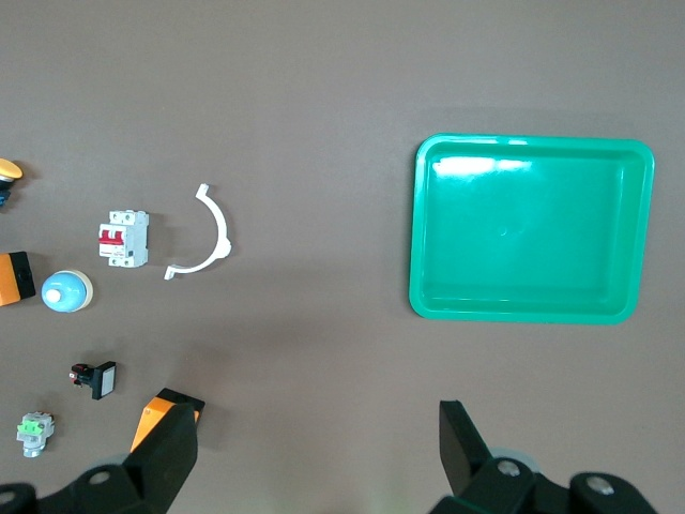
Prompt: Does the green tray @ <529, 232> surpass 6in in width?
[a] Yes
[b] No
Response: [a]

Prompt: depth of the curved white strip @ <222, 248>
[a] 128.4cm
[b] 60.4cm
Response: [b]

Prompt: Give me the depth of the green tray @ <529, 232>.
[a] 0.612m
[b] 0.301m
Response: [a]

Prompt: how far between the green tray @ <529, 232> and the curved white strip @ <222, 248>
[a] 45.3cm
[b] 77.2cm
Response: [a]

